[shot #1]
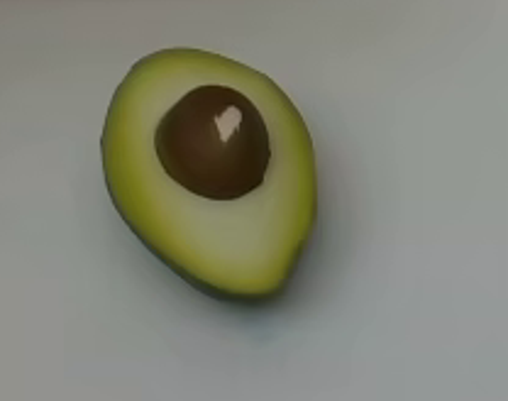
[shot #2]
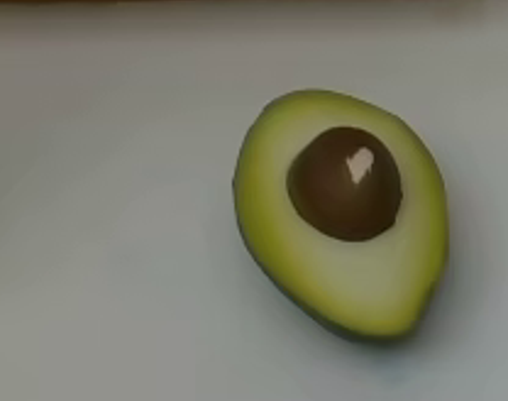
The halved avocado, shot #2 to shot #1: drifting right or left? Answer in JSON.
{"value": "left"}
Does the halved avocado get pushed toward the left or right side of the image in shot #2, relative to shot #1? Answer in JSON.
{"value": "right"}
